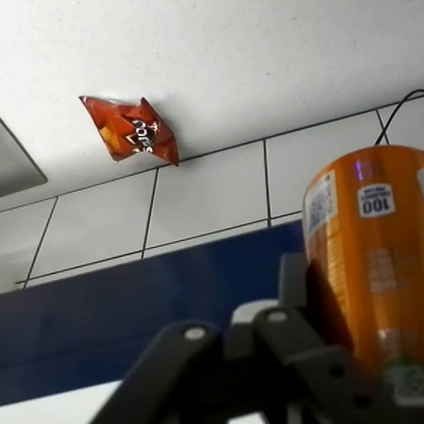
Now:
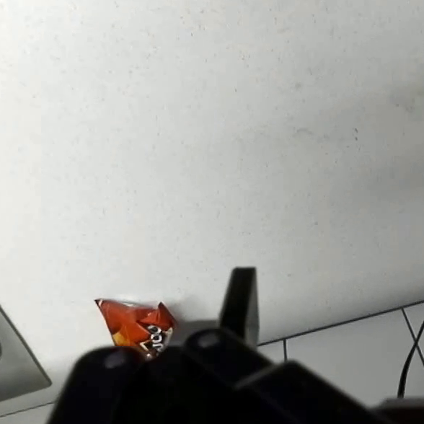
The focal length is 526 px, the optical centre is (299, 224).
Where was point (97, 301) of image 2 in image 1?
[81, 98]
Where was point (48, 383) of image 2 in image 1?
[44, 180]
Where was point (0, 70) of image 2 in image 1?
out of view
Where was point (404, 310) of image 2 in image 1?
[378, 111]
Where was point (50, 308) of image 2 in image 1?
[36, 105]
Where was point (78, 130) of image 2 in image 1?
out of view
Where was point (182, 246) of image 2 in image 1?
[160, 41]
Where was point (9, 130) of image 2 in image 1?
out of view
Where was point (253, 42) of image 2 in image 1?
out of view
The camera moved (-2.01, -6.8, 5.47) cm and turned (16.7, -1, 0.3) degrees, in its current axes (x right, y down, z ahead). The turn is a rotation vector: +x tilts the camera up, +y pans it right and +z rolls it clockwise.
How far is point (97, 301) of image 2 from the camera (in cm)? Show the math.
Match in image 1: (81, 98)
Lens distortion: small
Corrected for the turn = (81, 98) rotated by (-16.7, 1, -0.3) degrees = (97, 255)
Disparity in y = 255 − 301 = -46 px
Pixels from centre = 255 − 224 = 31 px
Depth = (focal length × move down − pixels from centre × move ahead) ÷ disparity = (526 × (-6.8) − 31 × 5.47) ÷ (-46) = (-3576.8 − 169.57) ÷ (-46) = -3746.37 ÷ (-46) = 81.4 cm
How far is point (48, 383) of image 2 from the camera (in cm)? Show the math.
Match in image 1: (44, 180)
Lens distortion: small
Corrected for the turn = (44, 180) rotated by (-16.7, 1, -0.3) degrees = (51, 336)
Disparity in y = 336 − 383 = -47 px
Pixels from centre = 336 − 224 = 112 px
Depth = (focal length × move down − pixels from centre × move ahead) ÷ disparity = (526 × (-6.8) − 112 × 5.47) ÷ (-47) = (-3576.8 − 612.64) ÷ (-47) = -4189.44 ÷ (-47) = 89.1 cm
